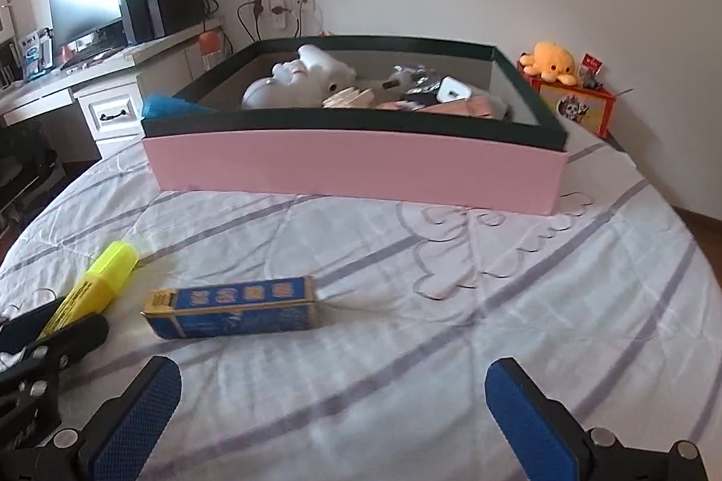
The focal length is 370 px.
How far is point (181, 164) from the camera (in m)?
0.23
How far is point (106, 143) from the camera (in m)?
1.00
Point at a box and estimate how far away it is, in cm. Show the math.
Pixel: (263, 305)
Opposite edges: (228, 284), (232, 334)
Size in the image = sqrt((232 - 228)^2 + (334 - 284)^2) = 50 px
True size ≈ 2.2 cm
Depth = focal length * true size / size in the image = 370 * 2.2 / 50 = 16.3 cm
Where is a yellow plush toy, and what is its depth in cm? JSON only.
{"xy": [549, 62], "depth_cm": 84.6}
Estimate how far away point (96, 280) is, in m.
0.17
